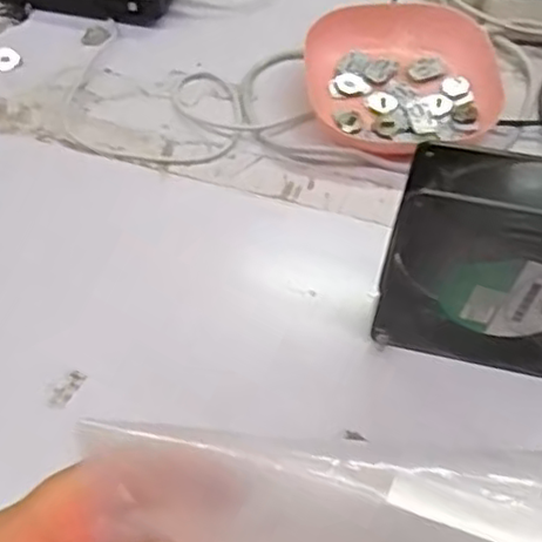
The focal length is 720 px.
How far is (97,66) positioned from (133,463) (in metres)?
0.444

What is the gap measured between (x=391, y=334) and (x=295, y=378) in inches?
2.34

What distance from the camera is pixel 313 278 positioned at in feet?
1.469

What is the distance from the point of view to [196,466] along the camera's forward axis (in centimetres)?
20.2

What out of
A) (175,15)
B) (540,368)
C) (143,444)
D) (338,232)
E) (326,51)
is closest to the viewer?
(143,444)

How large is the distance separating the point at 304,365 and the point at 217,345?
0.051 meters

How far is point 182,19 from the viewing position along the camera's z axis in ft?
2.017

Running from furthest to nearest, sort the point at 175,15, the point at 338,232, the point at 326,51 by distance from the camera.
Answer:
the point at 175,15
the point at 326,51
the point at 338,232

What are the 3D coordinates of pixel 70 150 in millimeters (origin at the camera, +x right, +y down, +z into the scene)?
(-145, -86, 516)

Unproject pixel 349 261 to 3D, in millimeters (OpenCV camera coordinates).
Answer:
(48, -6, 459)

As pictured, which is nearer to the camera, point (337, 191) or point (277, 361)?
point (277, 361)

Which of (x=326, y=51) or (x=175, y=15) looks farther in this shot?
(x=175, y=15)

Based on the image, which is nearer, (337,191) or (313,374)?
(313,374)

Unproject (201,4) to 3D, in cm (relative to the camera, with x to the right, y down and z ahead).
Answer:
(-6.1, -22.8, 62.6)

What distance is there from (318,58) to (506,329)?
267 mm

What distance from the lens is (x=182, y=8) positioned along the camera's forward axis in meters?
0.620

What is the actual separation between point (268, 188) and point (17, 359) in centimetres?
20.3

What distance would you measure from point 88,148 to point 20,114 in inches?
2.57

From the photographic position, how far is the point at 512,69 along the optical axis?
581mm

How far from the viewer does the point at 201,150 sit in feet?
1.704

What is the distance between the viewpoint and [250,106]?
21.57 inches

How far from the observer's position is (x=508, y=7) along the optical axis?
0.589 metres

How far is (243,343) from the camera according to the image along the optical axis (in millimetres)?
422
